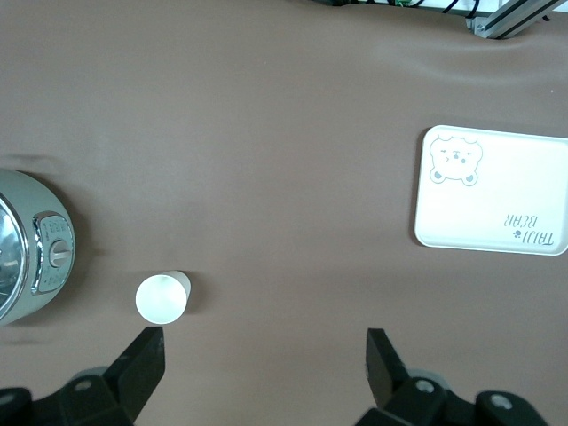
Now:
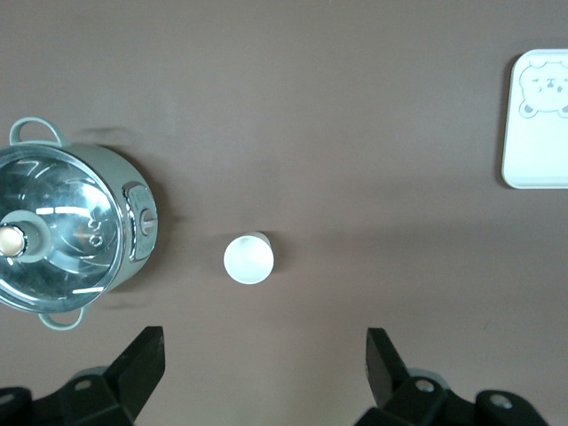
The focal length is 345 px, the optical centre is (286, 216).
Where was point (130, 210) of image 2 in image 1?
[38, 240]
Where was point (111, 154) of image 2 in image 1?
[31, 182]
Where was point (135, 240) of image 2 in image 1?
[40, 272]
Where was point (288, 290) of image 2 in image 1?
[206, 333]
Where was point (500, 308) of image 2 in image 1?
[413, 361]
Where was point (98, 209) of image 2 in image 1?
[11, 236]
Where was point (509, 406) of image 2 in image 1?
on the gripper
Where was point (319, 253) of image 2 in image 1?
[239, 296]
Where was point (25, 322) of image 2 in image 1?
out of view
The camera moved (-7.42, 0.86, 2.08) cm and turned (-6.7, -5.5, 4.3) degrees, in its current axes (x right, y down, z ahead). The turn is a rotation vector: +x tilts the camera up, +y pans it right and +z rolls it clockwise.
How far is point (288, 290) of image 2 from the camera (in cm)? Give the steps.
Same point in image 1: (206, 333)
Lens distortion: small
With the camera's turn undone = (206, 333) rotated by (6.7, 5.5, -4.3) degrees = (249, 292)
Disparity in x = 249 − 288 = -39 px
Pixels from centre = 249 − 286 = -37 px
Depth = (focal length × move right − pixels from centre × move ahead) ÷ disparity = (345 × (-7.42) − (-37) × 2.08) ÷ (-39) = (-2559.9 − (-76.96)) ÷ (-39) = -2482.94 ÷ (-39) = 63.7 cm
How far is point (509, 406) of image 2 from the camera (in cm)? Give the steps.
Same point in image 1: it moves with the camera, so can't triangulate
Depth ≈ 9.2 cm
